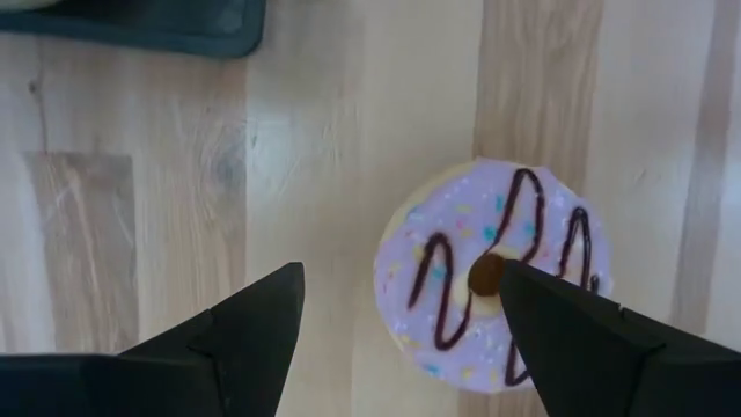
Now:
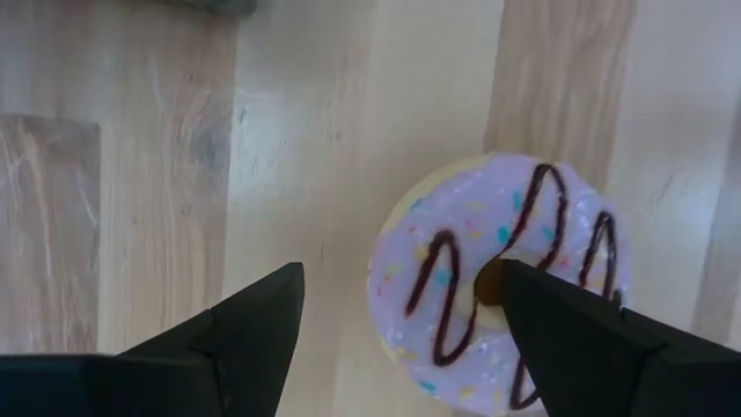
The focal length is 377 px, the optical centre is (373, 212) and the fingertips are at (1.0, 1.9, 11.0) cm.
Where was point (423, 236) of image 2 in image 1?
[419, 239]
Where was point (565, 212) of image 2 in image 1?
[543, 210]
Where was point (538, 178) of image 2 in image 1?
[518, 182]
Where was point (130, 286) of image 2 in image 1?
[165, 294]
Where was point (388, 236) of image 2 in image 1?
[389, 240]
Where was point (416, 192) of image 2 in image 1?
[414, 198]
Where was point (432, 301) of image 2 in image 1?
[431, 295]
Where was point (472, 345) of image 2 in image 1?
[469, 331]
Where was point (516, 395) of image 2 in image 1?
[511, 373]
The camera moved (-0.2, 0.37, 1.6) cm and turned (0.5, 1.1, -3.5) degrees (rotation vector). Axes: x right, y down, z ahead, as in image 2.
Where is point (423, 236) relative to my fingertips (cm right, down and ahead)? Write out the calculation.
In image 1: (419, 239)
Lens distortion: small
Without the rotation = (419, 239) rotated by (-0.5, -1.1, 3.5) degrees = (410, 245)
Disparity in x = 410 - 423 = -13 px
Pixels from centre = 410 - 373 = 37 px
Depth = (focal length * move right - pixels from centre * move ahead) / disparity = (377 * (-0.2) - 37 * 1.6) / (-13) = (-75.4 - 59.2) / (-13) = -134.6 / (-13) = 10.4 cm
Right of the camera = (x - centre x) * depth / focal length = (423 - 373) * 10.4 / 377 = 1.4 cm
Down from the camera = (y - centre y) * depth / focal length = (236 - 212) * 10.4 / 377 = 0.7 cm
From the fingertips = (right, down, depth) - fingertips = (1.4, 0.7, 10.4) - (1.0, 1.9, 11.0) = (0.4, -1.2, -0.6) cm
If I closed now, would that point be between the fingertips? maybe
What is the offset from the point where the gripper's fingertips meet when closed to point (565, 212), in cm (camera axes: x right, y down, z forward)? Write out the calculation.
In image 1: (543, 210)
Lens distortion: small
Without the rotation = (543, 210) rotated by (-0.5, -1.1, 3.5) degrees = (534, 223)
Disparity in x = 534 - 565 = -31 px
Pixels from centre = 534 - 373 = 161 px
Depth = (focal length * move right - pixels from centre * move ahead) / disparity = (377 * (-0.2) - 161 * 1.6) / (-31) = (-75.4 - 257.6) / (-31) = -333 / (-31) = 10.7 cm
Right of the camera = (x - centre x) * depth / focal length = (565 - 373) * 10.7 / 377 = 5.4 cm
Down from the camera = (y - centre y) * depth / focal length = (212 - 212) * 10.7 / 377 = 0.0 cm
From the fingertips = (right, down, depth) - fingertips = (5.4, 0.0, 10.7) - (1.0, 1.9, 11.0) = (4.4, -1.9, -0.3) cm
If I closed now, would that point be between the fingertips? no
